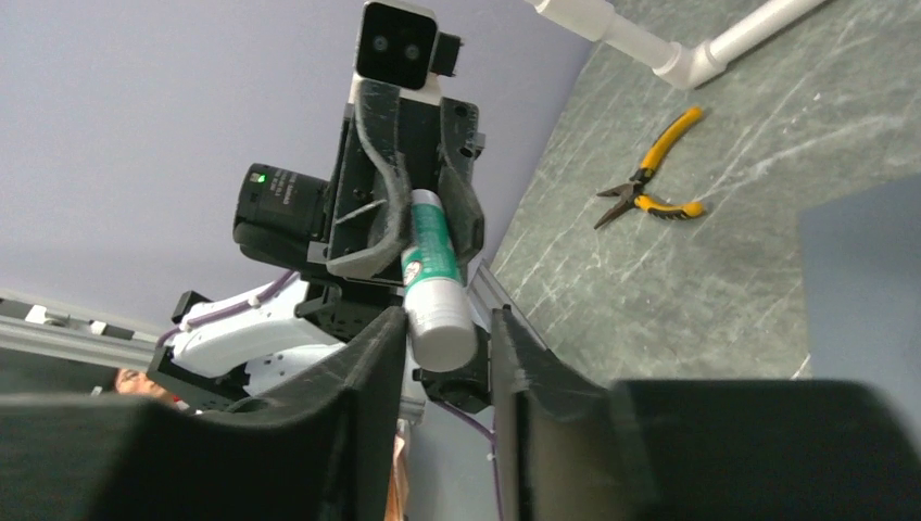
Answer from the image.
<question>Give your best guess for how wide the glue stick seen at (442, 333) is.
(a) 0.02 meters
(b) 0.03 meters</question>
<answer>a</answer>
<question>Range to the glue stick seen at (442, 333)?
(a) 0.07 meters
(b) 0.13 meters
(c) 0.04 meters</question>
<answer>b</answer>
<question>What's the z-distance of the green label seen at (430, 261) from the camera?
(a) 0.08 meters
(b) 0.16 meters
(c) 0.31 meters</question>
<answer>b</answer>
